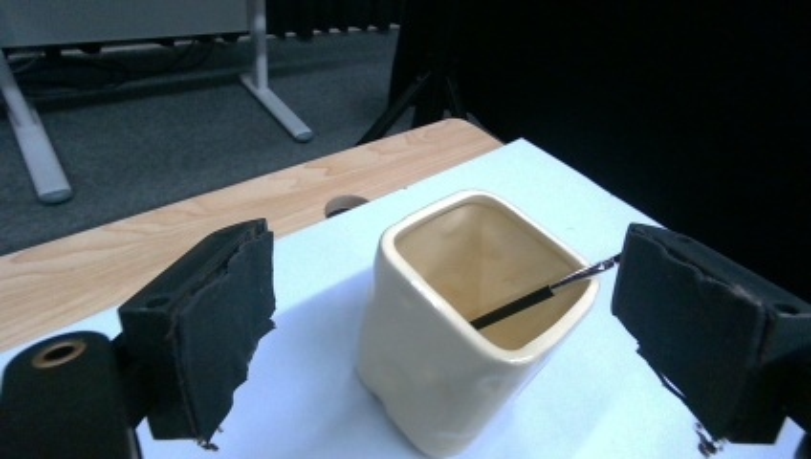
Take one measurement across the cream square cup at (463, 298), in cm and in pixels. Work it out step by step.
Physical size ≈ 12.2 cm
Endpoints: (381, 398), (529, 220)
Size in pixels = √((529 − 381)² + (398 − 220)²) = 231 px
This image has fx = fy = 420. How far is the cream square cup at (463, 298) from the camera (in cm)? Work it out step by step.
Depth = focal length × physical size / size in pixels = 420 × 12.2 / 231 = 22.2 cm
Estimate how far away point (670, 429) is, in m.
0.264
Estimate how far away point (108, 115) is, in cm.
140.9
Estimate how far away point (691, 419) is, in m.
0.272
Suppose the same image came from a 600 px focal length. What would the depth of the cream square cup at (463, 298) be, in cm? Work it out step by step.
Depth = focal length × physical size / size in pixels = 600 × 12.2 / 231 = 31.7 cm
